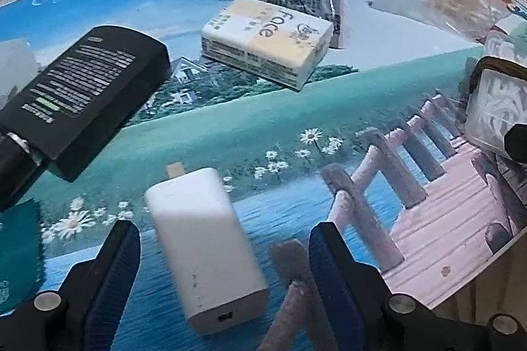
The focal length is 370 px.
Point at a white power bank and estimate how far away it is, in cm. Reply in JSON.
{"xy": [221, 289], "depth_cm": 9.8}
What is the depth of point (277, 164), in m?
0.17
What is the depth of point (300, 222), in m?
0.15
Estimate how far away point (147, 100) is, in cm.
19.7
